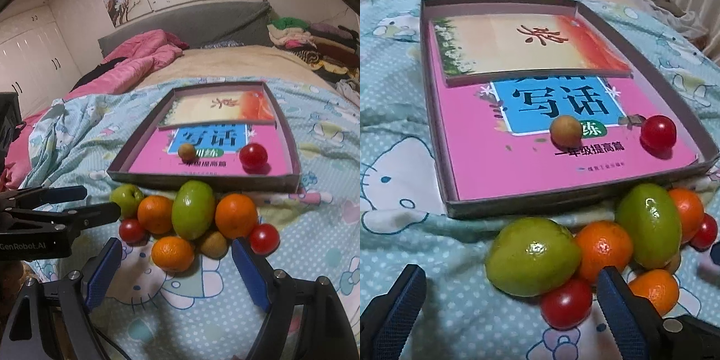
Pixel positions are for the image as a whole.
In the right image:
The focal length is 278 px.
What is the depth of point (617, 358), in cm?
13.6
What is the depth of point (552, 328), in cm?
14.3
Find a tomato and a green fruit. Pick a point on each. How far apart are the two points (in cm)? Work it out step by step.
Tomato: at (567, 302), depth ≈ 13.9 cm
Green fruit: at (533, 261), depth ≈ 13.0 cm
Difference in the image plane ≈ 3.2 cm
Depth difference = 13.9 - 13.0 = 0.9 cm
Total distance = sqrt(difference in the image plane^2 + depth difference^2) = sqrt(3.2^2 + 0.9^2) = 3.3 cm
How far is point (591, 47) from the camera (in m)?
0.281
